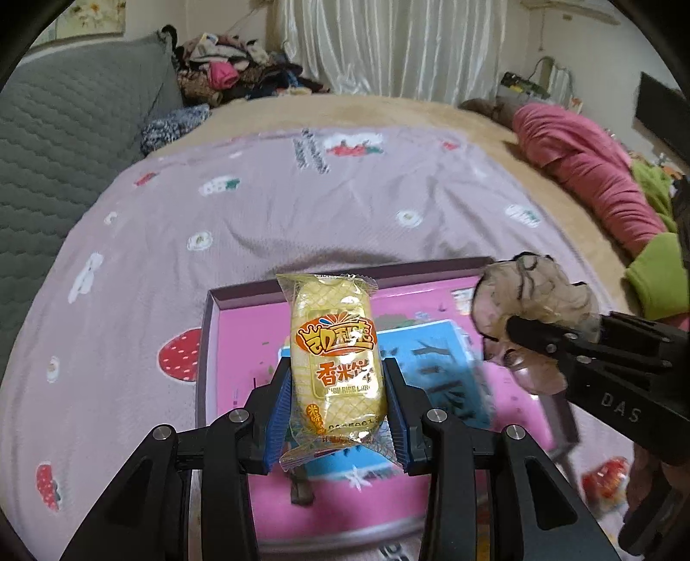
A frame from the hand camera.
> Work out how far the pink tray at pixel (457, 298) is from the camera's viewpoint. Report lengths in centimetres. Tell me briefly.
The pink tray at pixel (457, 298) has a depth from the camera of 26.4 cm.
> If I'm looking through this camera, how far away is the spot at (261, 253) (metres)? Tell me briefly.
The spot at (261, 253) lies at roughly 0.287 m from the camera.
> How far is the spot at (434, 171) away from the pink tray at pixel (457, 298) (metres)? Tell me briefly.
The distance from the spot at (434, 171) to the pink tray at pixel (457, 298) is 0.291 m.
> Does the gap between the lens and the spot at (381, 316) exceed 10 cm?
yes
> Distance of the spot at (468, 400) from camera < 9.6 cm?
no
